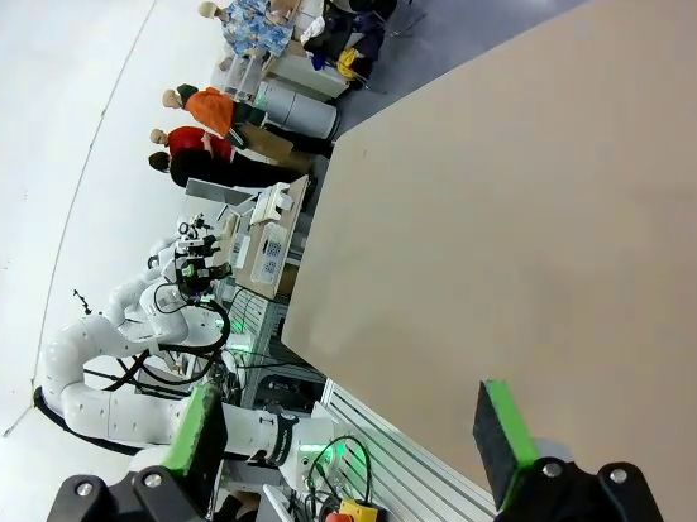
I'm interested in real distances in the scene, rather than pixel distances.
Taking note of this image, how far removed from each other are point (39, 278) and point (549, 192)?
440.6 cm

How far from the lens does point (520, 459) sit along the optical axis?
97mm

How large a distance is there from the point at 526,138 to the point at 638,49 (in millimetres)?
187

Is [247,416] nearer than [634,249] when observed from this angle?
No

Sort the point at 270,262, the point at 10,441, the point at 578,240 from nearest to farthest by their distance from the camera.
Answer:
1. the point at 578,240
2. the point at 270,262
3. the point at 10,441

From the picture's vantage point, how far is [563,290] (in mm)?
424

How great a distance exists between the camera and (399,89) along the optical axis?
3.300m

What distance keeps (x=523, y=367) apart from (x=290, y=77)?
388.9 centimetres

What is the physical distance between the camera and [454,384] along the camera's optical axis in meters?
0.534

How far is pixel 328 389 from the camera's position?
1190mm

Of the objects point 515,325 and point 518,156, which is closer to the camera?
point 515,325

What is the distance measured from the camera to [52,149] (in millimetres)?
3546

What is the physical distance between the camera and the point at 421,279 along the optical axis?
673mm

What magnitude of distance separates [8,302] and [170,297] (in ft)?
11.807

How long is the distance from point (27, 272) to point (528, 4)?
4477mm

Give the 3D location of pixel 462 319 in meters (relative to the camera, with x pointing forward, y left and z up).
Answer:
(0.557, -0.142, -0.072)

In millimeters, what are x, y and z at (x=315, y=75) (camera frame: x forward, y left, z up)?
(3833, 283, 1648)

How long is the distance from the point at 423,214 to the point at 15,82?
4473mm

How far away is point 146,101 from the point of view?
384.8 cm

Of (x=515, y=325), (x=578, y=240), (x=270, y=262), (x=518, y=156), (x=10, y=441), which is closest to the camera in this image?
(x=578, y=240)

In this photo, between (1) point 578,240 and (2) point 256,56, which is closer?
(1) point 578,240

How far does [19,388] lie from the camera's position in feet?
11.597

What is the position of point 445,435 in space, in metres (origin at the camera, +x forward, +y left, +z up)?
(0.516, -0.118, -0.209)
